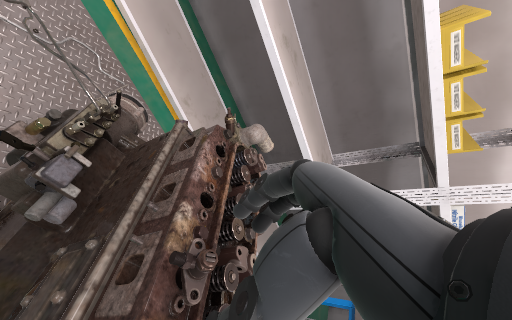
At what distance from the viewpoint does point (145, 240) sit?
0.295 meters

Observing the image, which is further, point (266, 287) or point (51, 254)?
point (51, 254)

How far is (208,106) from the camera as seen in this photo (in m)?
1.370

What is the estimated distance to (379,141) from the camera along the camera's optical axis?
1466mm

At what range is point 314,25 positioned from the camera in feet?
4.085

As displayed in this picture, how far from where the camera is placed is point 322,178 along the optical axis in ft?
0.333

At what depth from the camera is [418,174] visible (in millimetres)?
1491

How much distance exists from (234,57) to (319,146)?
86.1 centimetres

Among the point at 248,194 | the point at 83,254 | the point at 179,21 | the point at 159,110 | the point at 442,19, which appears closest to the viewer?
the point at 248,194

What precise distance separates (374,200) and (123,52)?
1.227 m

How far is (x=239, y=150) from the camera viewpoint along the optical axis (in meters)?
0.545

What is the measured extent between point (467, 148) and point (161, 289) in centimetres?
113.7

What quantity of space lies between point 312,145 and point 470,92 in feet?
2.941

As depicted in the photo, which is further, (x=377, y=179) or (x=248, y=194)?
(x=377, y=179)

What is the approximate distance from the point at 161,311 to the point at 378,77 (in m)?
1.450

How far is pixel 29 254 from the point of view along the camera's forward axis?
0.377 m

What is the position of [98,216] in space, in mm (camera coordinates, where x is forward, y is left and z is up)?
(397, 281, -101)

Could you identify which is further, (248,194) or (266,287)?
(248,194)

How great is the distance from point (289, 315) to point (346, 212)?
4.4 centimetres

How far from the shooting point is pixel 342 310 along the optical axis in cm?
276.7

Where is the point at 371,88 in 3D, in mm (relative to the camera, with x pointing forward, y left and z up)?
(1313, -681, 422)

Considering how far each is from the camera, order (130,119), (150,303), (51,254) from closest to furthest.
(150,303) < (51,254) < (130,119)

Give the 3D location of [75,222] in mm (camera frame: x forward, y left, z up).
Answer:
(420, 340, -118)
